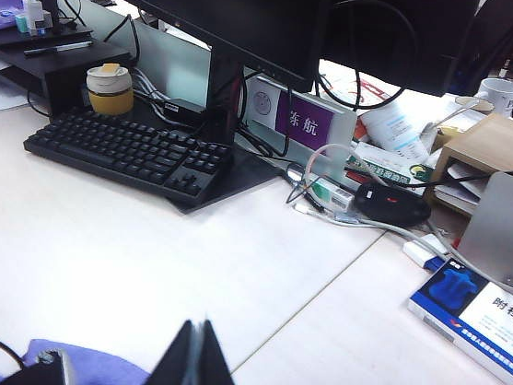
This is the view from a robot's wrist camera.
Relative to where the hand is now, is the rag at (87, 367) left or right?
left

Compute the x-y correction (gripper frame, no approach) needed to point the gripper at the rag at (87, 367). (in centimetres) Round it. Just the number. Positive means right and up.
(-13, -29)

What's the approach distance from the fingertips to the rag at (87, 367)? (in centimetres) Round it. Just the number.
17

